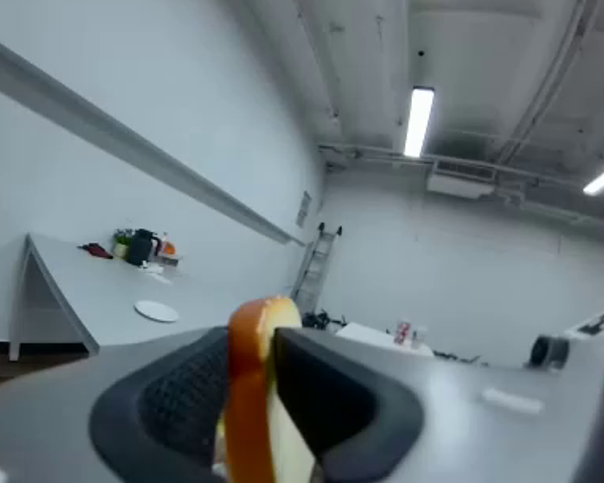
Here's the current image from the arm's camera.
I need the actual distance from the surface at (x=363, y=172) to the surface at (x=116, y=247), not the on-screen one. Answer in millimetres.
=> 3934 millimetres
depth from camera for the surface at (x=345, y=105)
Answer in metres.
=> 2.875 metres
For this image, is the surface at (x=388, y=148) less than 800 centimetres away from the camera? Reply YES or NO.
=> YES
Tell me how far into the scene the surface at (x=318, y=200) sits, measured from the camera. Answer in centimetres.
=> 415.6 centimetres
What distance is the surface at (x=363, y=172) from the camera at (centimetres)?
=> 417.6 centimetres
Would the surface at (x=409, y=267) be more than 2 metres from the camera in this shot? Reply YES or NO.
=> YES
